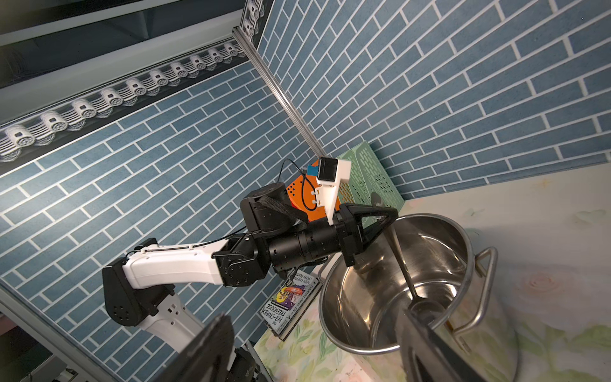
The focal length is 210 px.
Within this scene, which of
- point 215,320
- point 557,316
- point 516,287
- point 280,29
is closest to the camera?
point 215,320

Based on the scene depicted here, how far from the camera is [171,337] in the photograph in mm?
424

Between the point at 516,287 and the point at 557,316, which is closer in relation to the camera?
the point at 557,316

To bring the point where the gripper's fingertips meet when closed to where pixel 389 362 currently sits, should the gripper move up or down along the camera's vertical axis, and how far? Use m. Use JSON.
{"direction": "down", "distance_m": 0.131}

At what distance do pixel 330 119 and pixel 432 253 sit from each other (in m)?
0.624

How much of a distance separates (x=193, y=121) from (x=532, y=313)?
99.6cm

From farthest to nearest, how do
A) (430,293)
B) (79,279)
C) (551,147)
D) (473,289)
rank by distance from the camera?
(79,279)
(551,147)
(430,293)
(473,289)

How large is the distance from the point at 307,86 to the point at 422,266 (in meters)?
0.719

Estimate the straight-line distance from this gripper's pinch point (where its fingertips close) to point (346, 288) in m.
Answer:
0.384

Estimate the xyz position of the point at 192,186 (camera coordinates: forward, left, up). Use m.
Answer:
(0.769, 0.415, 0.038)

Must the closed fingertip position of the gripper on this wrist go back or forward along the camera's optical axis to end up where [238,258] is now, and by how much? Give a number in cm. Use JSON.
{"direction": "forward", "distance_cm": 22.1}

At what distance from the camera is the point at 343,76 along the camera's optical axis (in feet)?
2.396

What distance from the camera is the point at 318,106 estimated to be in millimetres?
882

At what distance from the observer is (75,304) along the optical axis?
0.601 meters

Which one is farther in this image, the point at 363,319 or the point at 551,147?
the point at 551,147

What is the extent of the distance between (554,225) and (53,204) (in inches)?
47.43

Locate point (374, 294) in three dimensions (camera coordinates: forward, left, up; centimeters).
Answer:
(48.4, -14.7, -20.3)

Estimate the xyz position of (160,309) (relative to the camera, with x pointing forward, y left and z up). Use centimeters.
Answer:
(40.8, 28.2, -19.8)

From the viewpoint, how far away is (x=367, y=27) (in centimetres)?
59.4

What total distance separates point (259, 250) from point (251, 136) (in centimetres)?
66.7

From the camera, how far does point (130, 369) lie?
636 mm

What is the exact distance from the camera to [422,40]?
536 mm

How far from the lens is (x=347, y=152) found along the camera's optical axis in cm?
78.7

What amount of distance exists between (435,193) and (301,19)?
0.718 meters

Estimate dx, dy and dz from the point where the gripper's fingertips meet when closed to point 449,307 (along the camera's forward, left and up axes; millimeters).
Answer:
(148, -159, -65)

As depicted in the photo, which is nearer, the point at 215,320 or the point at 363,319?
the point at 215,320

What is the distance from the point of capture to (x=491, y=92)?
0.518 meters
